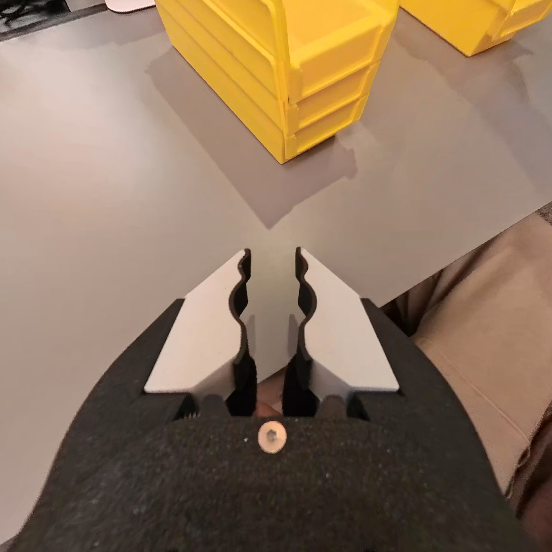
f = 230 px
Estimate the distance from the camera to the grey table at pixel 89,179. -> 25.2 centimetres
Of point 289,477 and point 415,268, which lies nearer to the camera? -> point 289,477
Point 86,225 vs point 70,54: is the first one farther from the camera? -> no
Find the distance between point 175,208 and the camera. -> 23.9 centimetres
